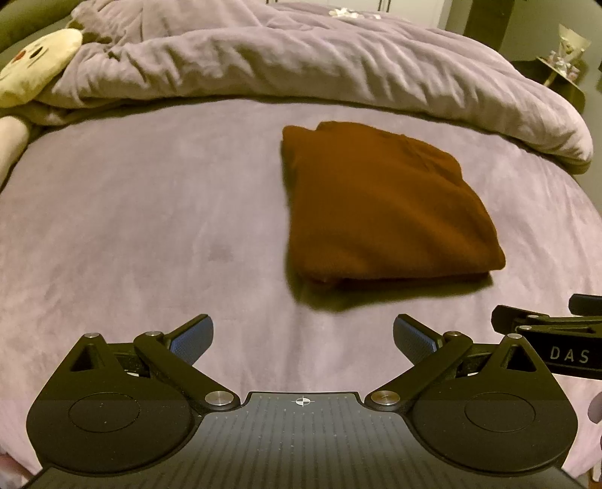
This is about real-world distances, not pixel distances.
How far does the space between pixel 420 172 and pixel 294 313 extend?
208 mm

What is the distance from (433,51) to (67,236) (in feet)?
2.358

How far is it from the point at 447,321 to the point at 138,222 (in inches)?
14.24

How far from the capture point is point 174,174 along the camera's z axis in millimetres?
354

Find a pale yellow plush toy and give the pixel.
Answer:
(34, 67)

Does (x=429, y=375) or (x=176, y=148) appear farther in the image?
(x=176, y=148)

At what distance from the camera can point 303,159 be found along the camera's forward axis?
12.13 inches

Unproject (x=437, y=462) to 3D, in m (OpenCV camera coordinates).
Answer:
(0.027, 0.042, 0.039)

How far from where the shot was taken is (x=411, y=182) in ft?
0.891

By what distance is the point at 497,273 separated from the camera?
0.917 feet

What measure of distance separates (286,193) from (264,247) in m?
0.084

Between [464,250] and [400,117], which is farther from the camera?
[400,117]

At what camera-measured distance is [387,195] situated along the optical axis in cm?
25.4

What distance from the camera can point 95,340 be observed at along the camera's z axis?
2.98 inches

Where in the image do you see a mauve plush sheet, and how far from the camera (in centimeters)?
(131, 210), 31.1 centimeters

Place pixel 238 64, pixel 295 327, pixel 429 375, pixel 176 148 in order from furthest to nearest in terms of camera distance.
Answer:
pixel 238 64 > pixel 176 148 > pixel 295 327 > pixel 429 375

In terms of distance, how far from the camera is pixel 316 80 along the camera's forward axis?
17.96 inches

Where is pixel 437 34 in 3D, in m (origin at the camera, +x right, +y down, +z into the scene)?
(0.437, -0.688, 0.633)

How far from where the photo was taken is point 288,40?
0.426m
